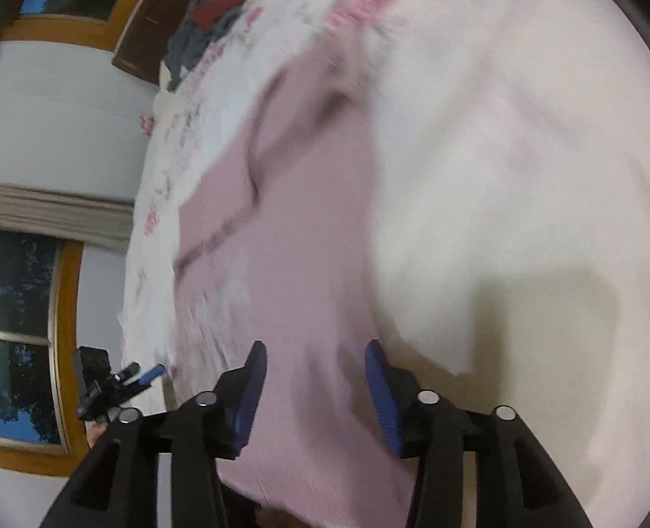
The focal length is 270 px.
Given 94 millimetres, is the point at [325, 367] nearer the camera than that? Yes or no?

No

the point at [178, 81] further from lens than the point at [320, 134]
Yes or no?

Yes

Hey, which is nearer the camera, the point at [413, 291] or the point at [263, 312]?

The point at [413, 291]

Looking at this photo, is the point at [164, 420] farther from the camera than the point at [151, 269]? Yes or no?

No

